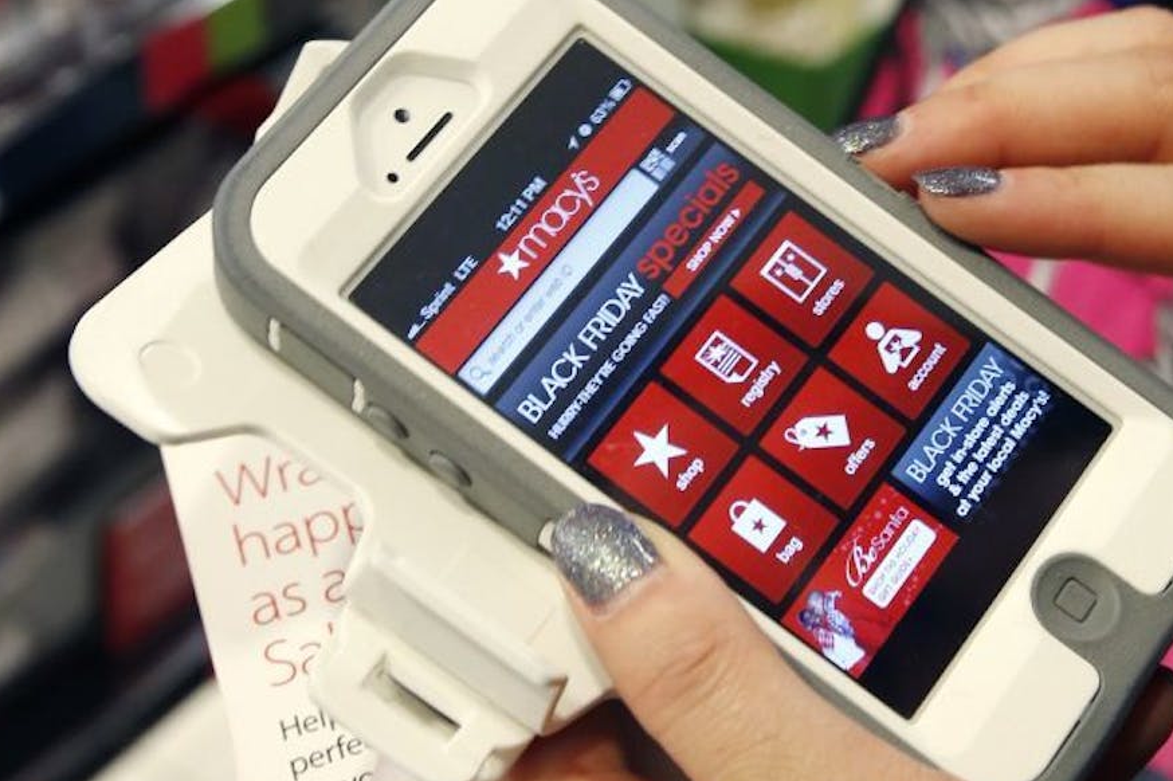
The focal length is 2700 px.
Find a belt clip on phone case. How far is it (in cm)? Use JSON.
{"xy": [403, 530], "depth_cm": 32.5}
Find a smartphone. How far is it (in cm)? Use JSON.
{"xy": [726, 360], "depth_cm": 34.6}
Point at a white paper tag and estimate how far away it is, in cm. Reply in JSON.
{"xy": [278, 632], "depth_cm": 33.9}
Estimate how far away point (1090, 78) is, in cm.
35.3
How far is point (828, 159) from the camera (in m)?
0.350
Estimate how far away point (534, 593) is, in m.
0.325
